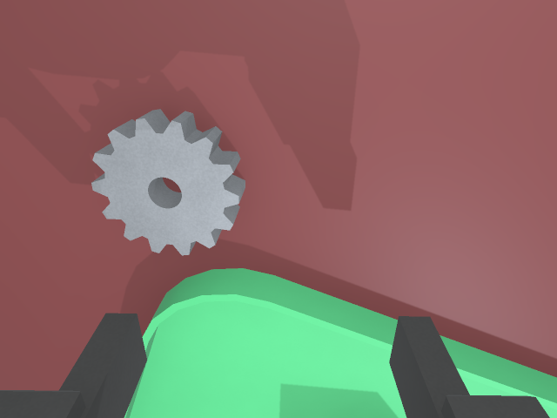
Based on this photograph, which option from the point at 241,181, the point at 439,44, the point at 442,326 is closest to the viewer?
the point at 439,44

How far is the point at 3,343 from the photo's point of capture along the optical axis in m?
0.185

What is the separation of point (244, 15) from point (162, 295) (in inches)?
4.61

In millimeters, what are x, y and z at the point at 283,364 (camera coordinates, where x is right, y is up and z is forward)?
(2, -73, 171)

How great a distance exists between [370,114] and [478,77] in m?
0.033

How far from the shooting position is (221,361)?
0.173m

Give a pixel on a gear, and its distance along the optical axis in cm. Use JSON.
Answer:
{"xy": [177, 163], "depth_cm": 11.7}

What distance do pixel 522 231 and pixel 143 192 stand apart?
136mm

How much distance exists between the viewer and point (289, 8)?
106mm

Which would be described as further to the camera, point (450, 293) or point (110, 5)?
point (450, 293)

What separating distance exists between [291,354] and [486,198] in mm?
105

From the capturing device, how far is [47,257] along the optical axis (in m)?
0.157

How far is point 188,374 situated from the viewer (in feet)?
0.588

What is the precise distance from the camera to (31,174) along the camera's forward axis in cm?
13.9

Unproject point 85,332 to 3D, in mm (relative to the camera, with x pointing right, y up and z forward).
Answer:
(-93, -59, 176)

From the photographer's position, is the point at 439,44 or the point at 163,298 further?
the point at 163,298

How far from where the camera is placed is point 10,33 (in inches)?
4.56

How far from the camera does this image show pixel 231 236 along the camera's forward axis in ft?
0.473
